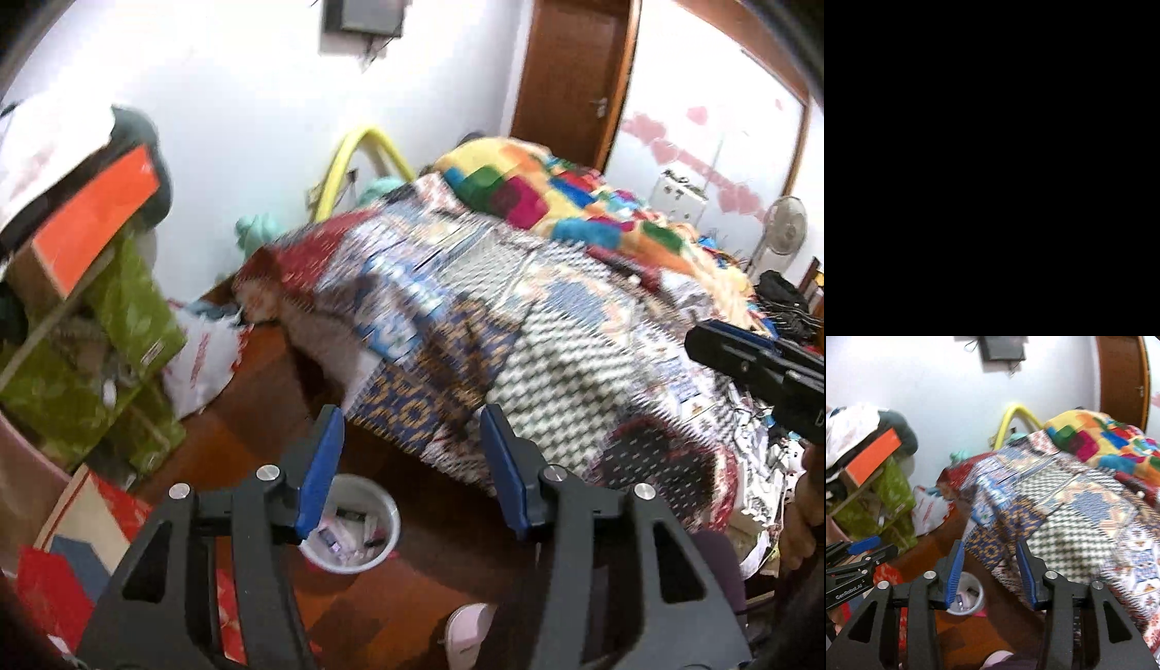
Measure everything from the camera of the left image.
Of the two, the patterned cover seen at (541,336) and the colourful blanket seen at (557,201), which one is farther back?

the colourful blanket

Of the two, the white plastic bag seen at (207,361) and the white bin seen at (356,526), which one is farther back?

the white plastic bag

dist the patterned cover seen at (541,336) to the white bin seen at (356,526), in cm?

55 centimeters

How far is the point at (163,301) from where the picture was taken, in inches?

18 inches

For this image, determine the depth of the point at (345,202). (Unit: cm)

138 centimeters

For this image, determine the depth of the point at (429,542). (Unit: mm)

605 millimeters

